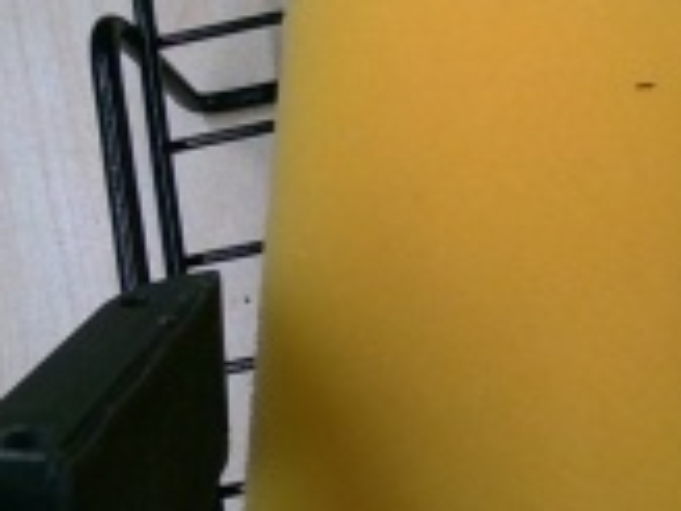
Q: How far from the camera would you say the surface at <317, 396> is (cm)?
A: 9.6
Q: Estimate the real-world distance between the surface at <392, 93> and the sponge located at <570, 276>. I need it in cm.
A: 2.9
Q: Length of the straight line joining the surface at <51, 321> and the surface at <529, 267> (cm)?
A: 11.2
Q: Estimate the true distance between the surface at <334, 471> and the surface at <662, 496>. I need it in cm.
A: 3.5
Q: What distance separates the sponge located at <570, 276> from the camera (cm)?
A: 9.7
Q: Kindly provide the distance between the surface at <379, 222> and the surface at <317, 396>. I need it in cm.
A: 2.0
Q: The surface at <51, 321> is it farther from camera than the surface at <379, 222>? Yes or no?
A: Yes.
